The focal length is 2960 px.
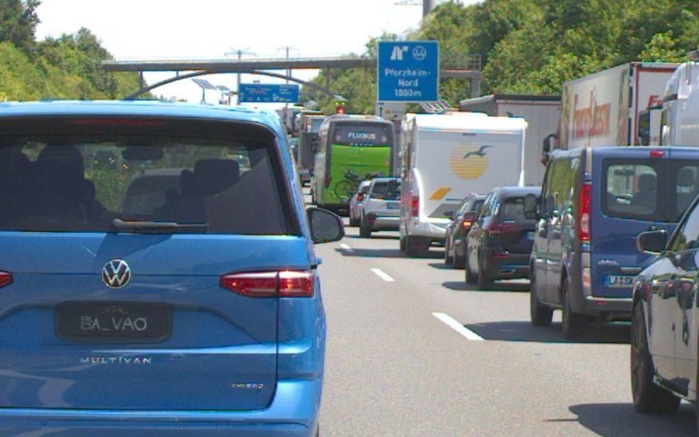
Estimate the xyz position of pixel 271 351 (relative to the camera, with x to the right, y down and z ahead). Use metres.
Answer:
(-0.34, 0.58, 13.09)

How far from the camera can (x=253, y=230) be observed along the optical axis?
515 inches

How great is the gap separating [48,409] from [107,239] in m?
0.79

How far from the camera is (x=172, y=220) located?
13.2 m

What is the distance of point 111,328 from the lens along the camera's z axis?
1316 centimetres

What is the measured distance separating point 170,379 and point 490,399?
309 inches

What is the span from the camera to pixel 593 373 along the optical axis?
24.0 m

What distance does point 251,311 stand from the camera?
1307 centimetres

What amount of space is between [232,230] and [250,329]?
444mm

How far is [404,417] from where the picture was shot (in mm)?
19314

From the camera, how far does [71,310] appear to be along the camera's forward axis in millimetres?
13048

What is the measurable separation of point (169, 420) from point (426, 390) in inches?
330

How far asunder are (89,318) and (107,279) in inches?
9.4

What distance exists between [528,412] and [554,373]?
4269 millimetres

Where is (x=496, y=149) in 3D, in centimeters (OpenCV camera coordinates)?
(302, -142, 6115)

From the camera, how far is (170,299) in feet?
42.7

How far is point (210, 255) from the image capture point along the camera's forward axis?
42.8ft

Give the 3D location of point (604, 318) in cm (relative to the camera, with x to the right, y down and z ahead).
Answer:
(250, 97, 2914)
